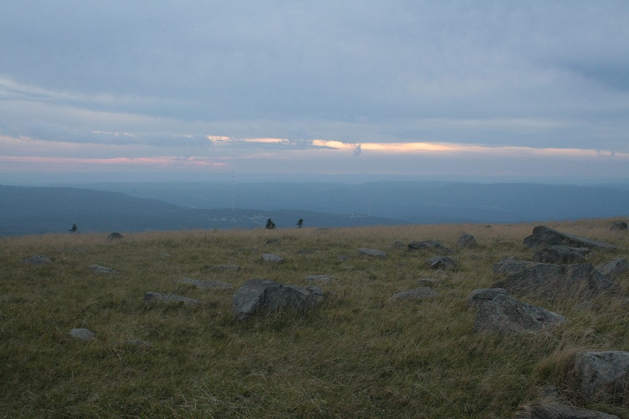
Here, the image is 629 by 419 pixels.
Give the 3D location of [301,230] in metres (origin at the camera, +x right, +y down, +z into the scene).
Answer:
(-0.79, 1.25, 24.89)

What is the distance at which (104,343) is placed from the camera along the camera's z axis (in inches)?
273

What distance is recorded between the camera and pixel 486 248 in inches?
700

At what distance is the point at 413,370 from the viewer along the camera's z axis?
6133 mm

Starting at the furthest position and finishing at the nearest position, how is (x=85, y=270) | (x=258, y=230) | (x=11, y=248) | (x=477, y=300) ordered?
(x=258, y=230), (x=11, y=248), (x=85, y=270), (x=477, y=300)

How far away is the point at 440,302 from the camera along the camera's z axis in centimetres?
933

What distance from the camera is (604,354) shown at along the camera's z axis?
18.0 ft

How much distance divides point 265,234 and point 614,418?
18.8 metres

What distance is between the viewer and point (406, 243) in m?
19.1

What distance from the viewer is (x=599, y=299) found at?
9.21 meters

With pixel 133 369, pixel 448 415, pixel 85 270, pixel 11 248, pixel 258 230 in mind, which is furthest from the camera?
pixel 258 230

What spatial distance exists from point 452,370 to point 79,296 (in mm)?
8434

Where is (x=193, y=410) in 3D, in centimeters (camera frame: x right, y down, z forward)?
(-143, 238, 493)

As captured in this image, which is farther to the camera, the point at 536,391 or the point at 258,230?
the point at 258,230

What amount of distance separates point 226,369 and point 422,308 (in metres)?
4.58

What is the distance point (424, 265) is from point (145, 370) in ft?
32.4

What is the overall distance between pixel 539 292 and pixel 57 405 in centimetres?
942

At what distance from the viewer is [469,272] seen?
12.8 metres

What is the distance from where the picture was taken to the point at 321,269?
13.8m

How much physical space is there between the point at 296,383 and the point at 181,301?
4.66 meters

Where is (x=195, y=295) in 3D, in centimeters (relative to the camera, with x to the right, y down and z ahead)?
(-294, 213, 1030)

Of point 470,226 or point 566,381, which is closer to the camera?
point 566,381
